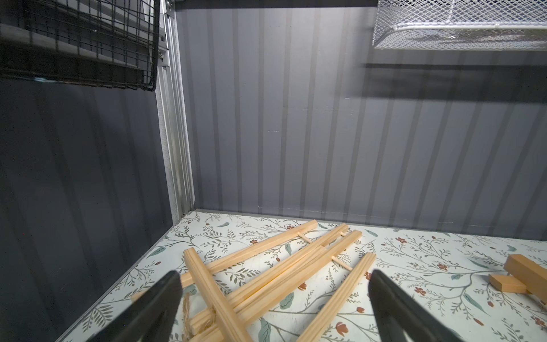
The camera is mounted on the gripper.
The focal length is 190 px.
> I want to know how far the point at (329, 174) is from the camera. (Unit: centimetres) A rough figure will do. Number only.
47
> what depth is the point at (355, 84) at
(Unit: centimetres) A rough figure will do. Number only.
41
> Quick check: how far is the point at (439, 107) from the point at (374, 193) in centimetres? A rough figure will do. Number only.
22
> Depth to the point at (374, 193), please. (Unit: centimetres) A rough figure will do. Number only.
47
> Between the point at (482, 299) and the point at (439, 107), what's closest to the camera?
point at (482, 299)
